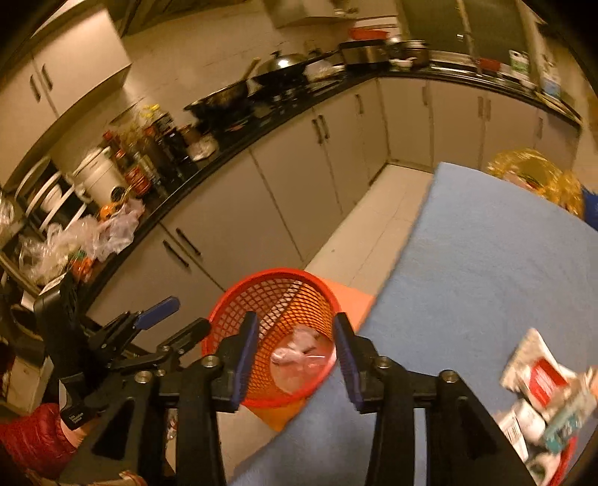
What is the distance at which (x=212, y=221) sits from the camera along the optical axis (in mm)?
729

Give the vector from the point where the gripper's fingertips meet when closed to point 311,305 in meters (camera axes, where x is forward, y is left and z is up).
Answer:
(0.247, -0.027, -0.042)

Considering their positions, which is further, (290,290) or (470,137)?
(470,137)

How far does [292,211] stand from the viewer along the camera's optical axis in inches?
39.95

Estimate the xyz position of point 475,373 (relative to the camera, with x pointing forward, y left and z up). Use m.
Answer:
(0.174, -0.205, -0.131)

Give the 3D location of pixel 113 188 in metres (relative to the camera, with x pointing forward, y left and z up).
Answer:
(0.602, 0.643, 0.246)

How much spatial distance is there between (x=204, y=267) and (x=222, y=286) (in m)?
0.13

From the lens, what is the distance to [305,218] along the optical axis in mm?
1104

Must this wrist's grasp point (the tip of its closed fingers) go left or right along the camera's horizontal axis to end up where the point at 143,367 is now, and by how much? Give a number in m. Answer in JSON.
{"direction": "left", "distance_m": 0.117}

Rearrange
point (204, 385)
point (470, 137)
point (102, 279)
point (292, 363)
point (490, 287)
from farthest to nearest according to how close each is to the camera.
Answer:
point (470, 137) → point (102, 279) → point (292, 363) → point (490, 287) → point (204, 385)

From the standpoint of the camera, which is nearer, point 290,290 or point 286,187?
point 290,290

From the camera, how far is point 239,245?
33.71 inches

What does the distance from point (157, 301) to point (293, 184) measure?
2.321 feet

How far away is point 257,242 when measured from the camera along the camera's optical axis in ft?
3.03

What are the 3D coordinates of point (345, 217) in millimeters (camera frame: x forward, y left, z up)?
(1402, -321, 255)

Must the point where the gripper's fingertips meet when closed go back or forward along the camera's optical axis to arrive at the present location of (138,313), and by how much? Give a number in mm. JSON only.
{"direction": "forward", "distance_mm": 72}

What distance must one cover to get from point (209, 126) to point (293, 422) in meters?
1.09

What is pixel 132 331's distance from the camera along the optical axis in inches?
7.37

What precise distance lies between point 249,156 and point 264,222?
275 mm

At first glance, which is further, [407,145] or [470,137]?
[407,145]

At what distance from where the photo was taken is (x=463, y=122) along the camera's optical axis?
3.111 feet

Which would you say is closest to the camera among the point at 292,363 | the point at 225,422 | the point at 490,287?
the point at 490,287

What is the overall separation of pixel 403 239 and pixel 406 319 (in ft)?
3.51

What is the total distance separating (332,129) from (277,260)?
0.70m

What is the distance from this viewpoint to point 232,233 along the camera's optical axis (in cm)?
80.8

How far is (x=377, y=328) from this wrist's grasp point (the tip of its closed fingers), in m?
0.17

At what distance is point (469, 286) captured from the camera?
239 millimetres
